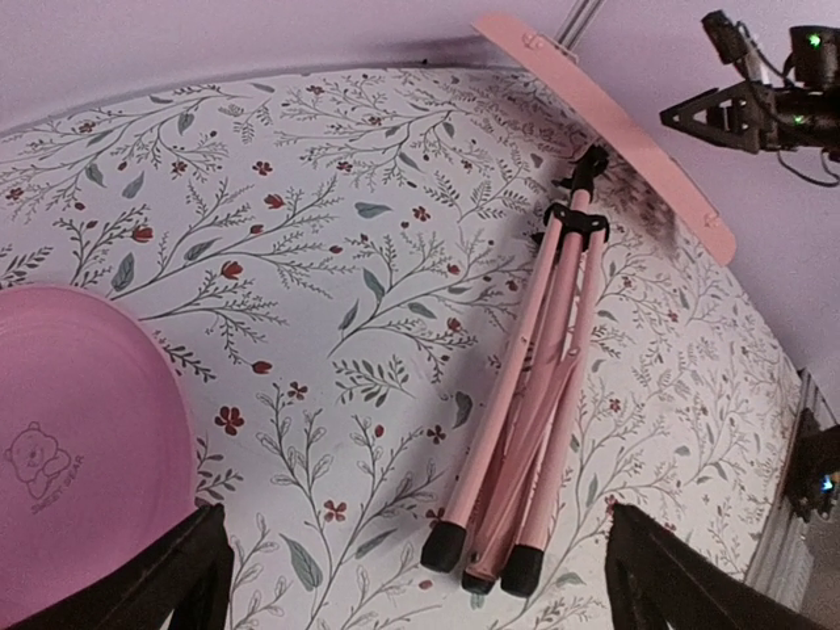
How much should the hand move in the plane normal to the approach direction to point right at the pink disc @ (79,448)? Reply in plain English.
Aligning the claw with the pink disc @ (79,448) in the gripper frame takes 7.3 inches to the left and 2.4 inches down.

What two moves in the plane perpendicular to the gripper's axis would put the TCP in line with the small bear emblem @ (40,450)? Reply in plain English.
Shift 8.1 inches to the left and 2.3 inches down.

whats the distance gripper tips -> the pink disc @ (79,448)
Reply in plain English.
I estimate 8.2 inches.

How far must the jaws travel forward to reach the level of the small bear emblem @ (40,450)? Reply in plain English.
About 2.5 inches.

